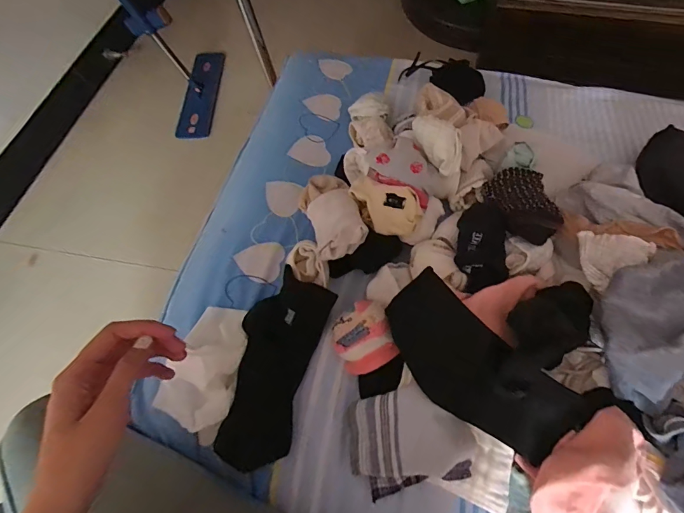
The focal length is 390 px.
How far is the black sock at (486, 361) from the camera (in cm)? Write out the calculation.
Opposite edges: (388, 304), (565, 434)
Actual size ~ 23.6 cm
Size in pixels = sqrt((565 - 388)**2 + (434 - 304)**2) = 220 px
Depth = focal length * actual size / size in pixels = 390 * 23.6 / 220 = 41.8 cm
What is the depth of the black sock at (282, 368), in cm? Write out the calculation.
Opposite edges: (298, 280), (239, 471)
Actual size ~ 23.4 cm
Size in pixels = sqrt((298 - 239)**2 + (471 - 280)**2) = 200 px
Depth = focal length * actual size / size in pixels = 390 * 23.4 / 200 = 45.6 cm
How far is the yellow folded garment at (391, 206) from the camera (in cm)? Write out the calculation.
Opposite edges: (349, 190), (423, 209)
Actual size ~ 9.6 cm
Size in pixels = sqrt((423 - 349)**2 + (209 - 190)**2) = 76 px
Depth = focal length * actual size / size in pixels = 390 * 9.6 / 76 = 49.3 cm
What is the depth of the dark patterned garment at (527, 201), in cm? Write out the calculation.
Opposite edges: (499, 171), (551, 237)
Actual size ~ 10.7 cm
Size in pixels = sqrt((551 - 499)**2 + (237 - 171)**2) = 84 px
Depth = focal length * actual size / size in pixels = 390 * 10.7 / 84 = 49.7 cm
